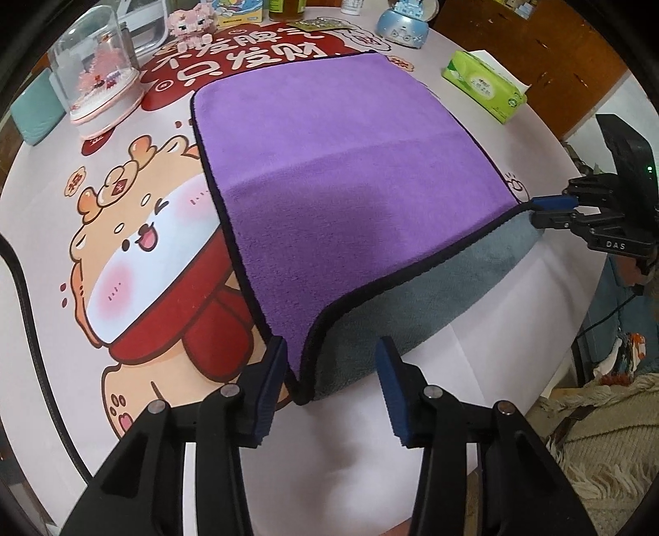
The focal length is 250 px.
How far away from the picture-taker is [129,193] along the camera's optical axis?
0.16 meters

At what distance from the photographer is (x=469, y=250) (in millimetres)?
168

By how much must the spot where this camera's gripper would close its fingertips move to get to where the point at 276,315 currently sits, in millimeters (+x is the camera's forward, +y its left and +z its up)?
(19, 31, 13)

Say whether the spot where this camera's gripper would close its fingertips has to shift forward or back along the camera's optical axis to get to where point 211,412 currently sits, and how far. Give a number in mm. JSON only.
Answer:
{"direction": "back", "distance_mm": 70}

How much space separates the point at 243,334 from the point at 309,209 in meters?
0.09

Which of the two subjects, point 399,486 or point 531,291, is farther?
point 531,291

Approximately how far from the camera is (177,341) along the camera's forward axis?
138 millimetres

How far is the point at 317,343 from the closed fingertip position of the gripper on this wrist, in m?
0.007

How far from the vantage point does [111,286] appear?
137 millimetres

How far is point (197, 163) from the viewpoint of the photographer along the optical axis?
0.17m

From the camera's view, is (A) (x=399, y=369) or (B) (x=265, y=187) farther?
(B) (x=265, y=187)

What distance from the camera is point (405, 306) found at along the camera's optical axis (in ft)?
0.48

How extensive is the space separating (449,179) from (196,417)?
251 millimetres

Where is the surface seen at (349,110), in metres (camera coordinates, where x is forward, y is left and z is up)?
(0.211, -0.021, 0.167)

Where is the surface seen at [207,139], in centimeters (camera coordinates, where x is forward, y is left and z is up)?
(17.8, 10.4, 12.1)

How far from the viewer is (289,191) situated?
174mm

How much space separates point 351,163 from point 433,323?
13.6 cm

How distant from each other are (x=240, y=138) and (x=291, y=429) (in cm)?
22.2

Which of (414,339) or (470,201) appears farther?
(470,201)

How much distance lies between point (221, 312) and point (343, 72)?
302mm

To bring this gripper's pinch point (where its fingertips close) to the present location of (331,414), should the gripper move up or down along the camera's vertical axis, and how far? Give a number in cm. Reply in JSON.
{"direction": "down", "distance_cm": 4.9}

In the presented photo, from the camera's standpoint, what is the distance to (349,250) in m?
0.17

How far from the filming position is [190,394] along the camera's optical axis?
130 mm

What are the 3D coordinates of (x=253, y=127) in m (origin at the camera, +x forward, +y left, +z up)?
(0.188, 0.066, 0.134)

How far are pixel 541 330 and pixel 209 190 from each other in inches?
12.87

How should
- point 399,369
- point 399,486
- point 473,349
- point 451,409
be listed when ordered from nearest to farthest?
point 451,409 < point 399,369 < point 399,486 < point 473,349

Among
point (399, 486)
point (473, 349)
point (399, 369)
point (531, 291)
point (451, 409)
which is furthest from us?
point (531, 291)
